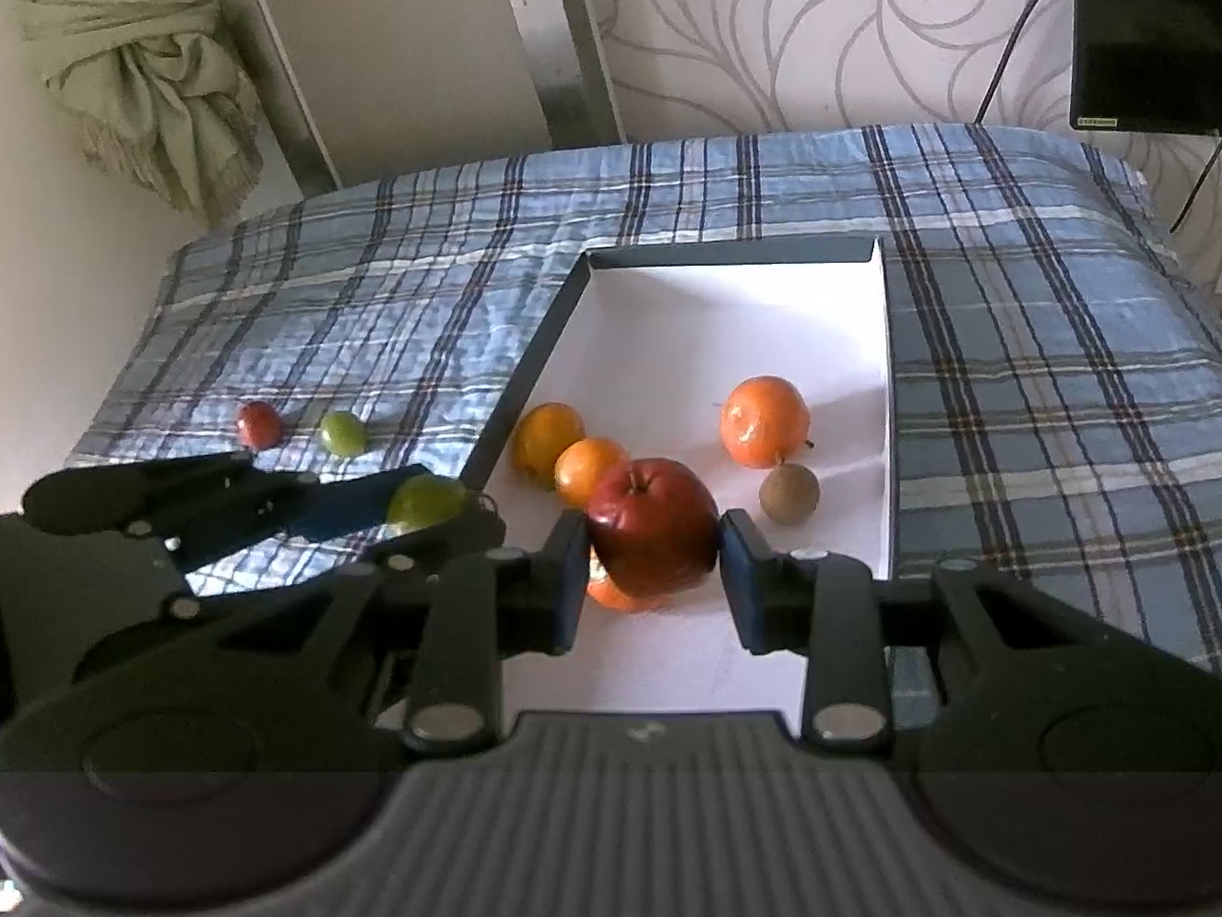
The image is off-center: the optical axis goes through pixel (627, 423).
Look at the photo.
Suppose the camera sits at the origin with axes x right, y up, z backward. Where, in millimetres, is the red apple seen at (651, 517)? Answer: (0, -32, -135)
